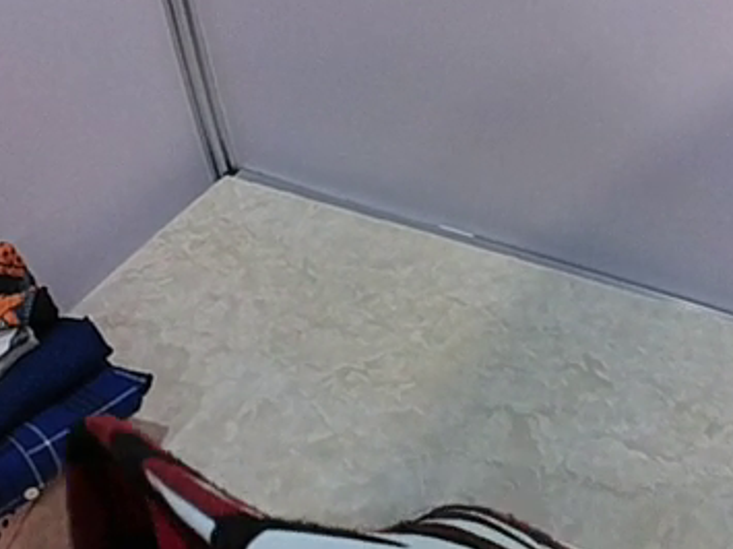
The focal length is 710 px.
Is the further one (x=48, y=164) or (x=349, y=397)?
(x=48, y=164)

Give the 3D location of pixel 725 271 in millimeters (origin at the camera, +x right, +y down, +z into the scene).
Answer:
(359, -3, 644)

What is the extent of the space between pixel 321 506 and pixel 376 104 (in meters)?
0.448

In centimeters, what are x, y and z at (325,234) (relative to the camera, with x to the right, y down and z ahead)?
(-5.0, -4.9, 85.8)

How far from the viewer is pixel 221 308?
0.789 m

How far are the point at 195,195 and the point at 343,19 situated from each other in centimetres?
39.6

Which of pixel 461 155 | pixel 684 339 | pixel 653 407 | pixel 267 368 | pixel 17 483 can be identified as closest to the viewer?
pixel 17 483

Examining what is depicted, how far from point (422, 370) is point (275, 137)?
0.420 metres

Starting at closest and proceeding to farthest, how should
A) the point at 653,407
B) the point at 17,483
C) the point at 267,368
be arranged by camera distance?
the point at 17,483 → the point at 653,407 → the point at 267,368

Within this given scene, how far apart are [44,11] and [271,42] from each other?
28.1cm

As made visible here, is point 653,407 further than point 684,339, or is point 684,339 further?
point 684,339

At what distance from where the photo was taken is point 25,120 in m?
0.758

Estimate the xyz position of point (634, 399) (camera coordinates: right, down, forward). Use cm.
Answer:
(24.3, 11.6, 60.4)

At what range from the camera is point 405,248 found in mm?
813

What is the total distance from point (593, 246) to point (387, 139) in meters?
0.270

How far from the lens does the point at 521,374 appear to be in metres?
0.650

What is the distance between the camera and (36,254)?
2.699 ft

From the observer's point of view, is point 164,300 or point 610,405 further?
point 164,300

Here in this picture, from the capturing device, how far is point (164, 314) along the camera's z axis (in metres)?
0.796

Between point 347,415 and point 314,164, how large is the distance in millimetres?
394

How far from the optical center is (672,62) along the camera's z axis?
55.0cm

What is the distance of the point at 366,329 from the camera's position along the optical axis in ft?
2.386

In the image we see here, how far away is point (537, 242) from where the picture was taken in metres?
0.777
